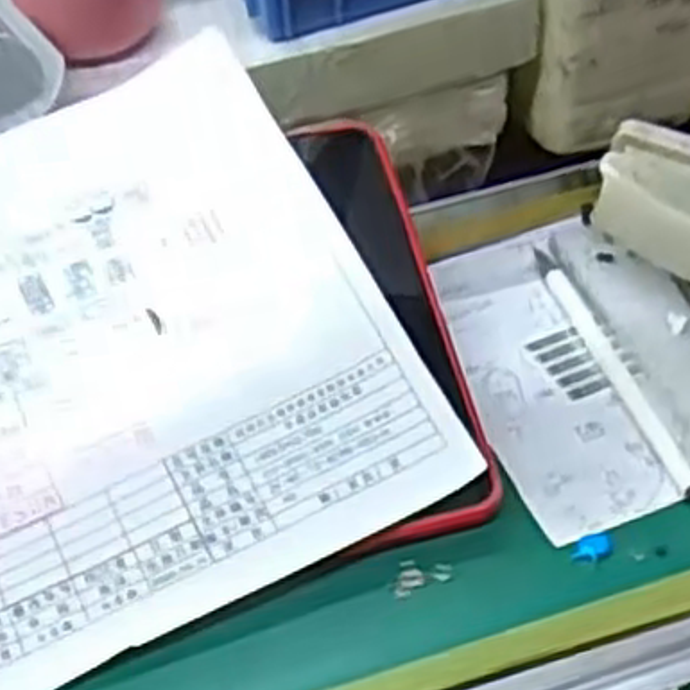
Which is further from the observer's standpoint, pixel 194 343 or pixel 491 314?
pixel 491 314

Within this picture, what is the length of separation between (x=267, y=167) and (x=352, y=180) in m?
0.031

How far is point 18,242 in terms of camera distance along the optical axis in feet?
1.424

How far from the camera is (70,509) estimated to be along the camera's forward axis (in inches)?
15.15

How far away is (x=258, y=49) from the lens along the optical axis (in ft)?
1.705

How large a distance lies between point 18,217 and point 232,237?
79mm

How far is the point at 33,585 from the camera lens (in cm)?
37.1

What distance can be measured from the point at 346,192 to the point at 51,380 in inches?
4.83

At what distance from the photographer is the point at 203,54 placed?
0.461 metres

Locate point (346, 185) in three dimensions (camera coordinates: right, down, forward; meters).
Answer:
(0.001, -0.056, 0.432)

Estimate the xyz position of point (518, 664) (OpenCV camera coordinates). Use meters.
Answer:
(0.052, 0.095, 0.347)

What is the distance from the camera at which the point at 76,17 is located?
500mm

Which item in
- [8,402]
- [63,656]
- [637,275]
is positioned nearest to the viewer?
[63,656]

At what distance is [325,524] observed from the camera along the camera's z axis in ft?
1.229

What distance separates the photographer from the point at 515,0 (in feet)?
1.773

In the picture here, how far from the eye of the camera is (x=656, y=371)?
0.422 metres

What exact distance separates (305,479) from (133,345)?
0.261 ft

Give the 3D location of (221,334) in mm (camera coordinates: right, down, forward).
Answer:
(-42, -3, 410)

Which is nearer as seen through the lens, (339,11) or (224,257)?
(224,257)

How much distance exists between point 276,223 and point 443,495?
0.116 metres

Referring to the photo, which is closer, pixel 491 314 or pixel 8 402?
pixel 8 402

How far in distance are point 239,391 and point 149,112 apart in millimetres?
121

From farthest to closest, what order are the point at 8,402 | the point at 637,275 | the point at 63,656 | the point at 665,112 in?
the point at 665,112 > the point at 637,275 > the point at 8,402 > the point at 63,656
